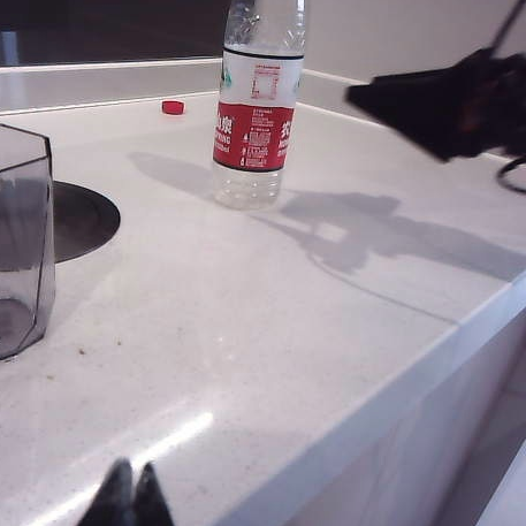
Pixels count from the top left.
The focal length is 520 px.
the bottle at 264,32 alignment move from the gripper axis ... Right: 65 millimeters, up: 46 millimeters.
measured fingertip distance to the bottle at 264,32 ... 383 millimeters.
